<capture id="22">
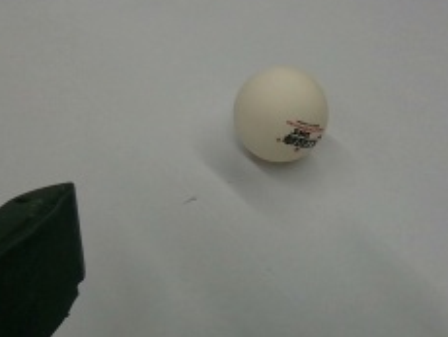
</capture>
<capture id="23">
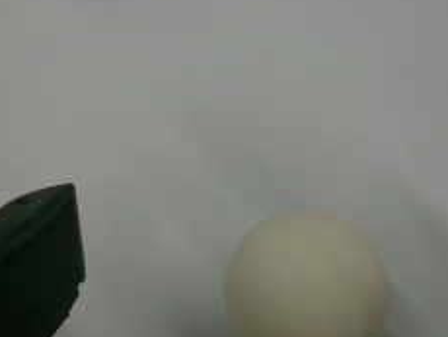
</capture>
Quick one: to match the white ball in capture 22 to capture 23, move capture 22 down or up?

down

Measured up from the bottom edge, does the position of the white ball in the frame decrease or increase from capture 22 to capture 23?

decrease

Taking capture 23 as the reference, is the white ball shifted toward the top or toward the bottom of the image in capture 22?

toward the top

